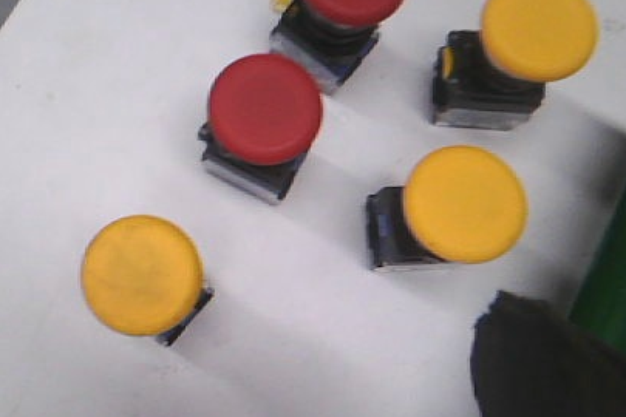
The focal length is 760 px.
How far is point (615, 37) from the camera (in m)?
0.332
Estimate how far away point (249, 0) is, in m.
0.336
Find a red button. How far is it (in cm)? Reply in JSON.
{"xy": [266, 102], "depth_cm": 24.7}
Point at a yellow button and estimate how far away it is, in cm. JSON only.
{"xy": [461, 198], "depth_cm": 24.0}
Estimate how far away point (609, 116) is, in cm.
32.4
